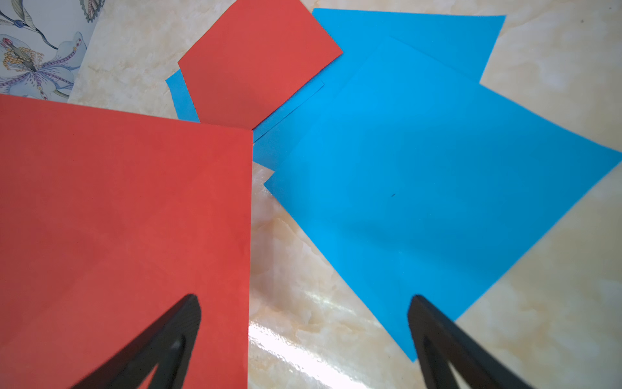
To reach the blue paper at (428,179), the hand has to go right.
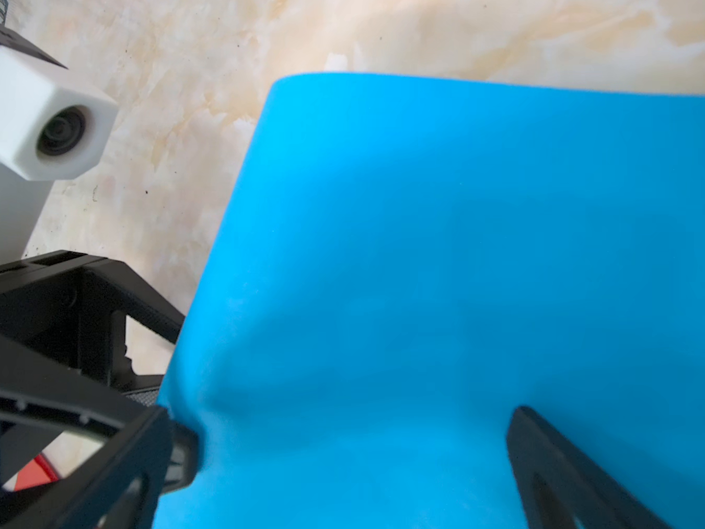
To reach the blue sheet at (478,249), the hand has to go right.
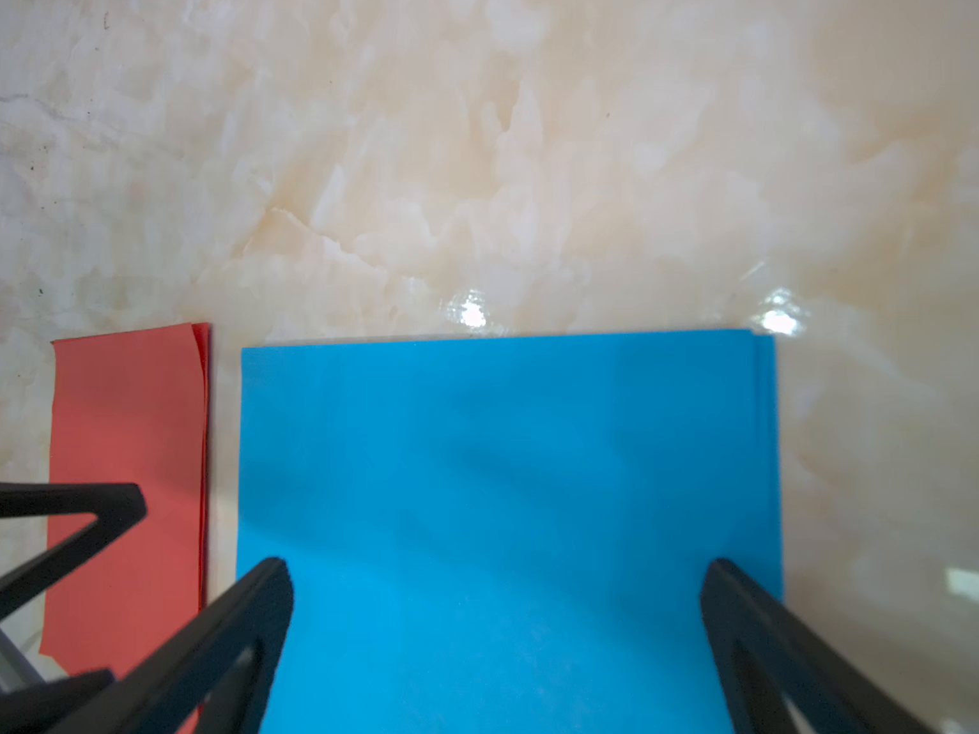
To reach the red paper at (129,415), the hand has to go left.
